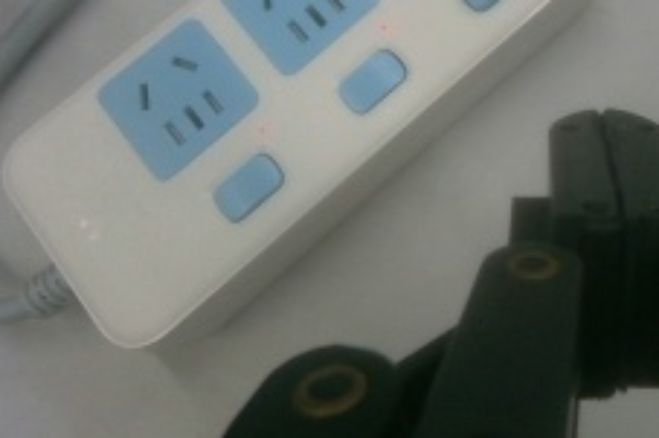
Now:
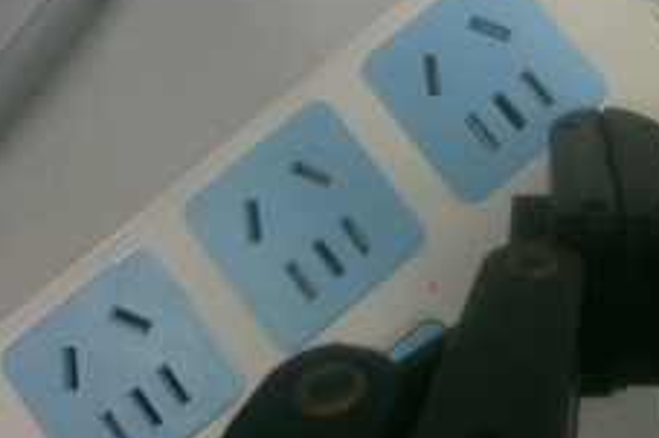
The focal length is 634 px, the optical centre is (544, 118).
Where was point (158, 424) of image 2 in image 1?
[201, 128]
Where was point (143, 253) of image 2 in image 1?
[193, 22]
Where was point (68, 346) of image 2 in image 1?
[142, 83]
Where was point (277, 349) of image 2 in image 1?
[281, 74]
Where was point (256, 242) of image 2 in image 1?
[269, 9]
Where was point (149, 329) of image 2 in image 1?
[197, 68]
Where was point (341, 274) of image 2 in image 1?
[324, 25]
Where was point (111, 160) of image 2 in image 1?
[162, 9]
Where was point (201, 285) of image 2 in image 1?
[232, 39]
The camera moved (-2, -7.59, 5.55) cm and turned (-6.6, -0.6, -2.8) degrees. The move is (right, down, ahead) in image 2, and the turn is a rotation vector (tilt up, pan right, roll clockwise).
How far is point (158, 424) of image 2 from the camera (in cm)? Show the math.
In image 1: (201, 128)
Lens distortion: small
With the camera's turn undone = (201, 128) rotated by (6.6, 0.6, 2.8) degrees = (209, 38)
Parallax in y = 38 - 424 = -386 px
Pixels from centre = 38 - 118 = -80 px
Depth = (focal length · move down - pixels from centre · move ahead) / parallax = (634 · (-7.59) - (-80) · 5.55) / (-386) = (-4812.06 - (-444)) / (-386) = -4368.06 / (-386) = 11.3 cm
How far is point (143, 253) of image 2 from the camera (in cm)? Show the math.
In image 1: (193, 22)
Lens distortion: small
With the camera's turn undone = (193, 22) rotated by (6.6, 0.6, 2.8) degrees = (200, -71)
Parallax in y = -71 - 253 = -324 px
Pixels from centre = -71 - 118 = -189 px
Depth = (focal length · move down - pixels from centre · move ahead) / parallax = (634 · (-7.59) - (-189) · 5.55) / (-324) = (-4812.06 - (-1048.95)) / (-324) = -3763.11 / (-324) = 11.6 cm
